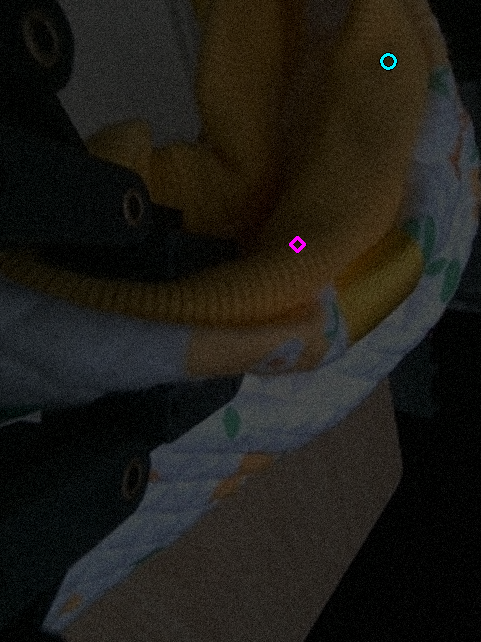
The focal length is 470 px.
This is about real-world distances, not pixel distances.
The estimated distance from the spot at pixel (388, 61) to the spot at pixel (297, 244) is 1.6 inches.
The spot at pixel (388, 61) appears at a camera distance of 3.5 inches.
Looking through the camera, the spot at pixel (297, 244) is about 3.4 inches away.
